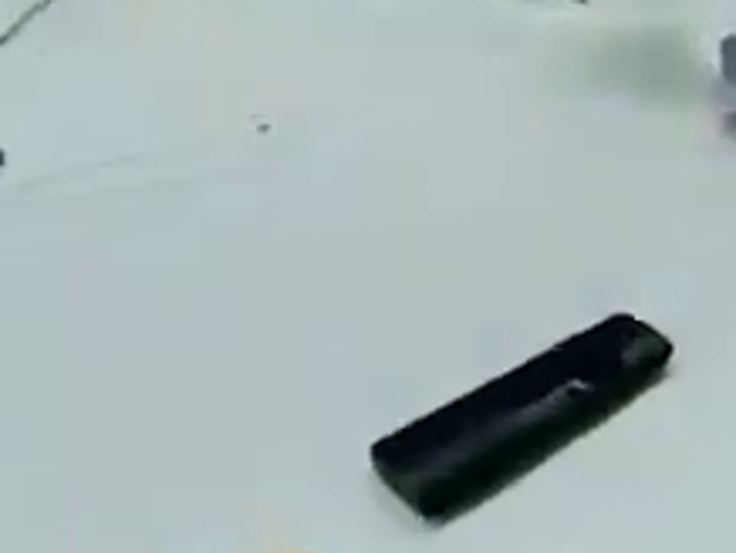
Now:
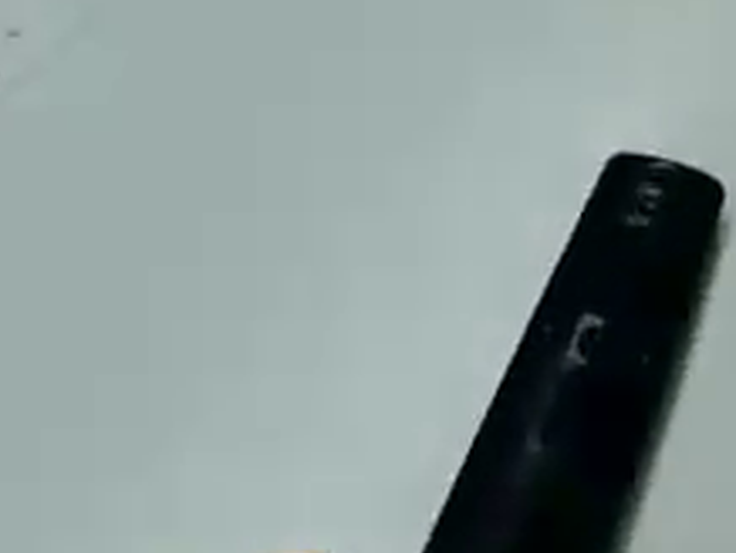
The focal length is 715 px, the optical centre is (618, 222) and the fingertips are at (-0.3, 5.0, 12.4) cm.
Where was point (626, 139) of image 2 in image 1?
[635, 314]
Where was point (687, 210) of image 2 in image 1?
[646, 350]
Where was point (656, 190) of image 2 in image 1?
[633, 336]
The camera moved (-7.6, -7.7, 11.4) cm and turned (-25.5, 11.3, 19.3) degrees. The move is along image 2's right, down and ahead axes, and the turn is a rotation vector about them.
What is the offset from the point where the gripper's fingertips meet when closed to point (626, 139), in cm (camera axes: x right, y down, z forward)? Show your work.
Match in image 1: (635, 314)
Lens distortion: small
Without the rotation = (635, 314) rotated by (25.5, -11.3, -19.3) degrees = (466, 5)
Parallax in x = 466 − 626 = -160 px
Pixels from centre = 466 − 618 = -152 px
Depth = (focal length × move right − pixels from centre × move ahead) ÷ parallax = (715 × (-7.6) − (-152) × 11.4) ÷ (-160) = (-5434 − (-1732.8)) ÷ (-160) = -3701.2 ÷ (-160) = 23.1 cm
Right of the camera = (x − centre x) × depth ÷ focal length = (626 − 618) × 23.1 ÷ 715 = 0.3 cm
Down from the camera = (y − centre y) × depth ÷ focal length = (139 − 222) × 23.1 ÷ 715 = -2.7 cm
From the fingertips = (right, down, depth) − fingertips = (0.3, -2.7, 23.1) − (-0.3, 5.0, 12.4) = (0.6, -7.7, 10.7) cm
Between the fingers? no
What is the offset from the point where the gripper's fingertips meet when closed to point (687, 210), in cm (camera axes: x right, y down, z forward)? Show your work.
Match in image 1: (646, 350)
Lens distortion: small
Without the rotation = (646, 350) rotated by (25.5, -11.3, -19.3) degrees = (490, 38)
Parallax in x = 490 − 687 = -197 px
Pixels from centre = 490 − 618 = -128 px
Depth = (focal length × move right − pixels from centre × move ahead) ÷ parallax = (715 × (-7.6) − (-128) × 11.4) ÷ (-197) = (-5434 − (-1459.2)) ÷ (-197) = -3974.8 ÷ (-197) = 20.2 cm
Right of the camera = (x − centre x) × depth ÷ focal length = (687 − 618) × 20.2 ÷ 715 = 1.9 cm
Down from the camera = (y − centre y) × depth ÷ focal length = (210 − 222) × 20.2 ÷ 715 = -0.3 cm
From the fingertips = (right, down, depth) − fingertips = (1.9, -0.3, 20.2) − (-0.3, 5.0, 12.4) = (2.2, -5.3, 7.8) cm
Between the fingers? no
